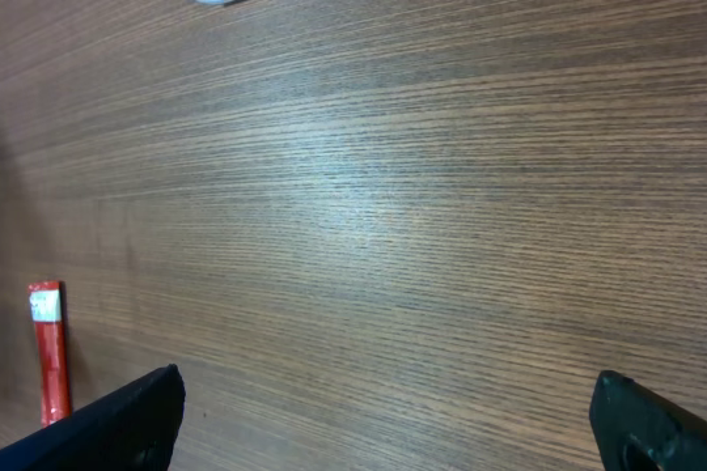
jaw tip to the red stick packet distance ... 36.1 centimetres
